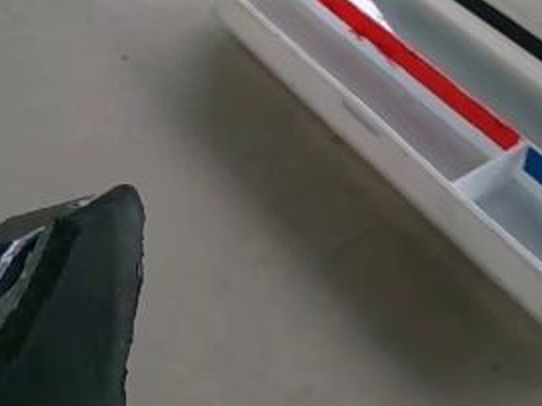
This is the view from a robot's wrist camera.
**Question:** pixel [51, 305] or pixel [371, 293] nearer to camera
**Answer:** pixel [51, 305]

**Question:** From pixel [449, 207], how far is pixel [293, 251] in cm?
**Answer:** approximately 4.8 centimeters

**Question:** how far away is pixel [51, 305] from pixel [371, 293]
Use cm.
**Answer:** approximately 16.1 centimeters

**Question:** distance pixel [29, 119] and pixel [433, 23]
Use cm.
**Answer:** approximately 15.2 centimeters

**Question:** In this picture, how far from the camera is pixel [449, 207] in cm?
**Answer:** approximately 22.6 centimeters

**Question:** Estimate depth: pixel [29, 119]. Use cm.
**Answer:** approximately 26.9 centimeters

